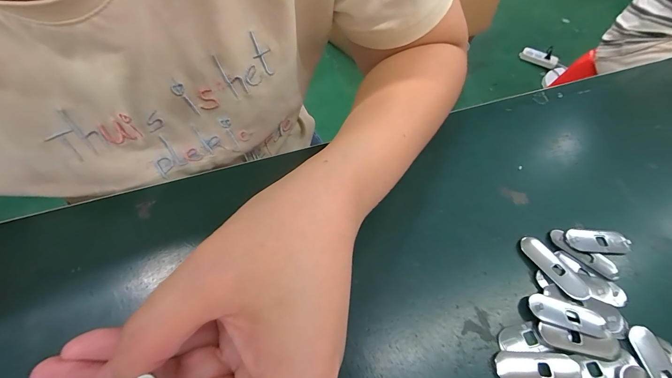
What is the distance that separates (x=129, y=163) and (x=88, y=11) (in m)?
0.11

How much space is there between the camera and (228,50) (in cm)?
18.8

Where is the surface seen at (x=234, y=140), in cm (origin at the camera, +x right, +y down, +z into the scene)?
(-8.4, -4.0, 24.6)

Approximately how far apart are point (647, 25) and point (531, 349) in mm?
843

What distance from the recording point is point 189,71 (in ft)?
0.63

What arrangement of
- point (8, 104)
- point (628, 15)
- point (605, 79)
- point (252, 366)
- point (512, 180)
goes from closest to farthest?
1. point (252, 366)
2. point (8, 104)
3. point (512, 180)
4. point (605, 79)
5. point (628, 15)

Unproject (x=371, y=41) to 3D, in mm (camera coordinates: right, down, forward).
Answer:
(28, -118, 236)

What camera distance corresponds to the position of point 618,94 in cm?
34.6

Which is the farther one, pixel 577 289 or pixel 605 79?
pixel 605 79

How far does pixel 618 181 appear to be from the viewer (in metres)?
0.27

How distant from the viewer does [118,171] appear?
219mm

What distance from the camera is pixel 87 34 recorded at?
5.66 inches

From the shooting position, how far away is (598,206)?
0.825 feet

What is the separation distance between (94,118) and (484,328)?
11.36 inches

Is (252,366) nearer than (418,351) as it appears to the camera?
Yes

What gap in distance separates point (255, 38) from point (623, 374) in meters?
0.31

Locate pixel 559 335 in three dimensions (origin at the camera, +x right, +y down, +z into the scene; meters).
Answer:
(0.145, 0.095, 0.193)

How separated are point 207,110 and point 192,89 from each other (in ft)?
0.06

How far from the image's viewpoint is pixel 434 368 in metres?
0.18

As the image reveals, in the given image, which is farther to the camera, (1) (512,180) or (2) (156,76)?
(1) (512,180)

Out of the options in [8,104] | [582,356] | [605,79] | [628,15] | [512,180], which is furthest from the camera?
[628,15]

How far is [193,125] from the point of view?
0.22 meters

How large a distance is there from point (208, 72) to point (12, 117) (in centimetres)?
10.7
